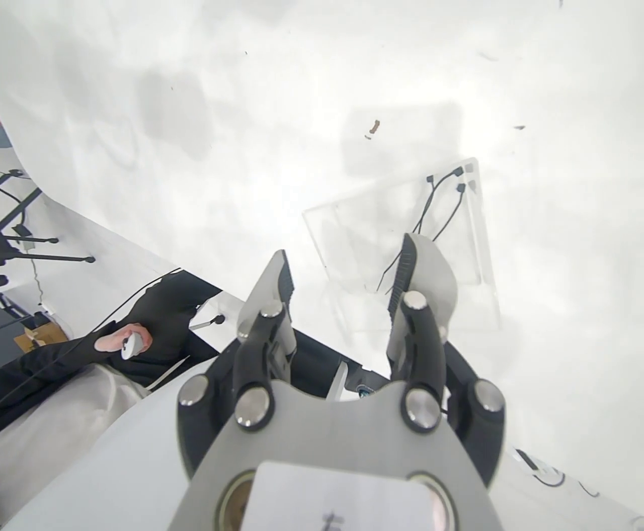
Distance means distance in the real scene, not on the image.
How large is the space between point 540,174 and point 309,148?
0.140 metres

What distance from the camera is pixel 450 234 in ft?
0.492

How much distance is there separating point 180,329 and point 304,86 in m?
0.891

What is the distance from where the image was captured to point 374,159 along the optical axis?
0.148 m

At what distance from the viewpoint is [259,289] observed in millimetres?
96

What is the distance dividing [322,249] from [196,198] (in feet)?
0.460

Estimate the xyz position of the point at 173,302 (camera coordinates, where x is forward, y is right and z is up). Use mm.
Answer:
(702, -526, -170)

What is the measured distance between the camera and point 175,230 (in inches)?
9.98

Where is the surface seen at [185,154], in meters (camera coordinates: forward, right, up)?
(0.204, -0.142, 0.086)

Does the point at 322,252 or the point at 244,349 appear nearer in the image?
the point at 244,349

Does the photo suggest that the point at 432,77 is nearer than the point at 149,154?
Yes

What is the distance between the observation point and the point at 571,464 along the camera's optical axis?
19.1 cm

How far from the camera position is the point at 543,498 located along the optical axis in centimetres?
114.6

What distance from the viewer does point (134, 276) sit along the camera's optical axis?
1.800m

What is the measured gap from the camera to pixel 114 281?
195.4 centimetres

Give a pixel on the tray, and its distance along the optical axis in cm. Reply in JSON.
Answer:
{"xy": [484, 242], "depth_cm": 14.5}

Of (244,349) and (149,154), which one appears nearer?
(244,349)

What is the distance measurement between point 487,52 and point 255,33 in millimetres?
138
